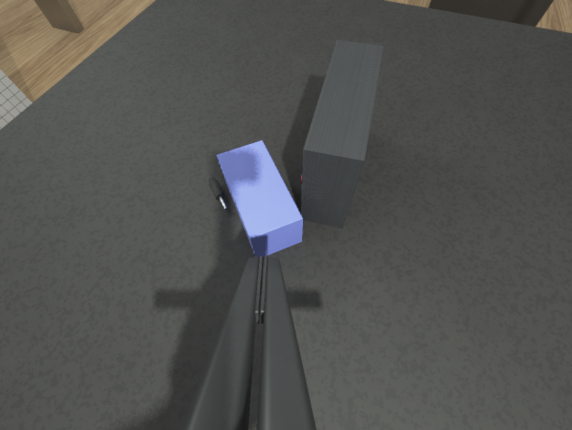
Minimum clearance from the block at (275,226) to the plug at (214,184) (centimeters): 0.6
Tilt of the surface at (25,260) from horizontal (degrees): 0
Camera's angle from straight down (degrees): 30
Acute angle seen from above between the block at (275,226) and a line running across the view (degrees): 67
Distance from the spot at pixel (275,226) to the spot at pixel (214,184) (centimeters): 11.0
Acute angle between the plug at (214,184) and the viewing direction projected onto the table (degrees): 25
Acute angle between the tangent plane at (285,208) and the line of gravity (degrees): 90
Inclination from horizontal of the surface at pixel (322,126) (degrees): 0
